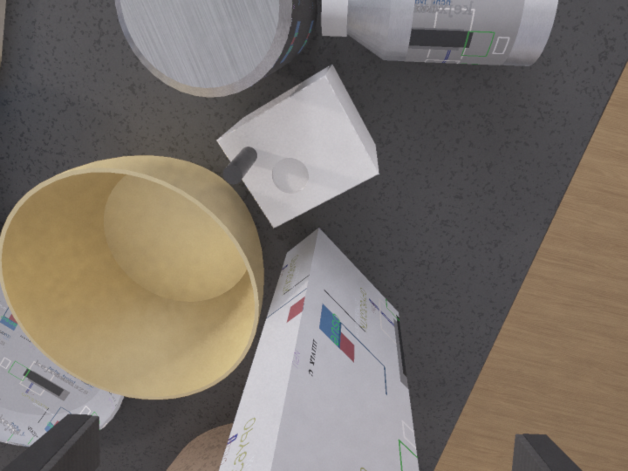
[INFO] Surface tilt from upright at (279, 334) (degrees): 0 degrees
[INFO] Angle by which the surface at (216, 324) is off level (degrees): 74 degrees
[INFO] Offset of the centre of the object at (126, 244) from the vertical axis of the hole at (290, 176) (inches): 4.3 inches
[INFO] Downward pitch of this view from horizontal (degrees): 65 degrees
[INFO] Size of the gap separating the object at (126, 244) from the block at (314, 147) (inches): 0.5 inches
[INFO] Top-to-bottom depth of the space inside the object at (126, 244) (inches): 3.2 inches
